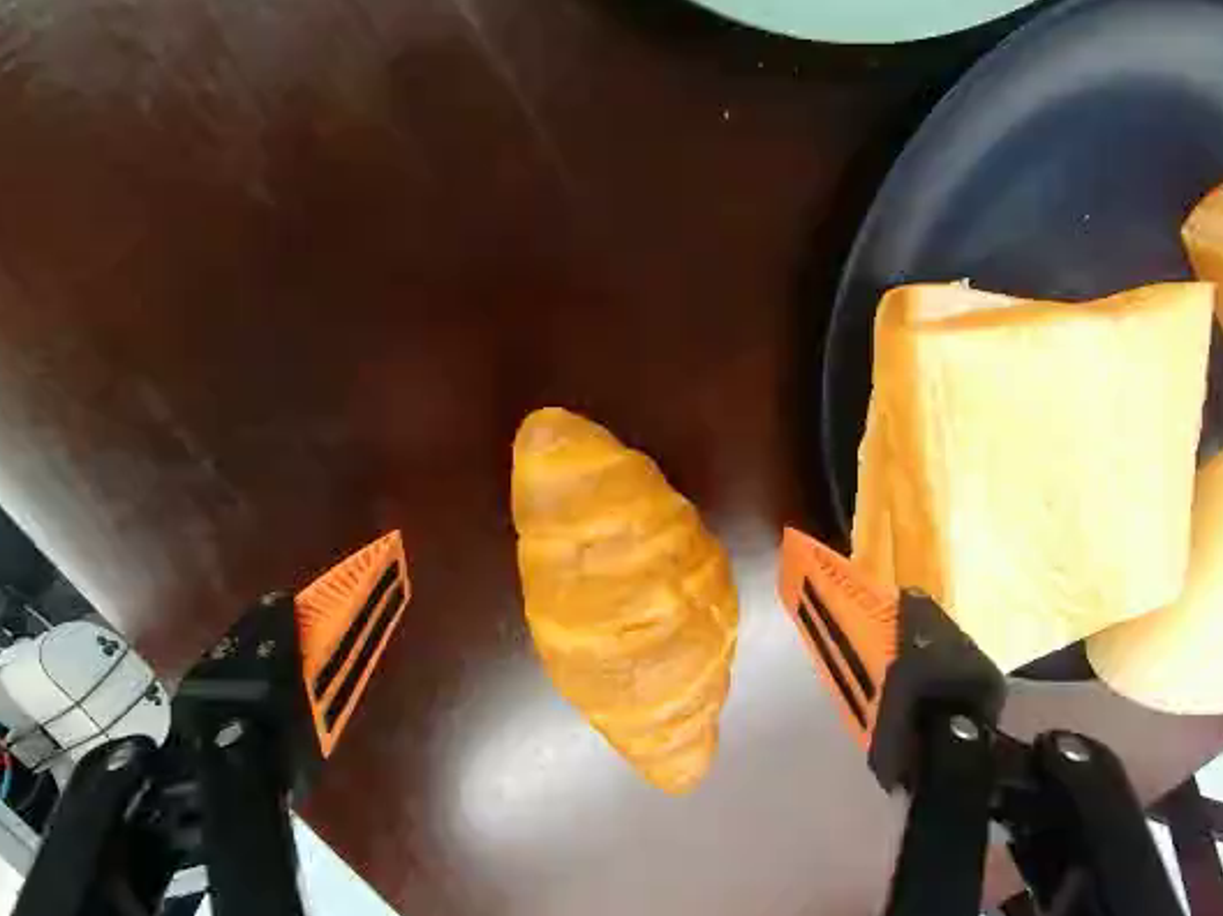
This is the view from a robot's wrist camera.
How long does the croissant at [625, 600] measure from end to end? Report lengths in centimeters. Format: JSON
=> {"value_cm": 12.0}
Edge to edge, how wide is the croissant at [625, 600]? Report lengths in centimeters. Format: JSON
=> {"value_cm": 6.6}
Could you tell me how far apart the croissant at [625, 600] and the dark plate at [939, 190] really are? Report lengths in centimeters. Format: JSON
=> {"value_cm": 16.4}
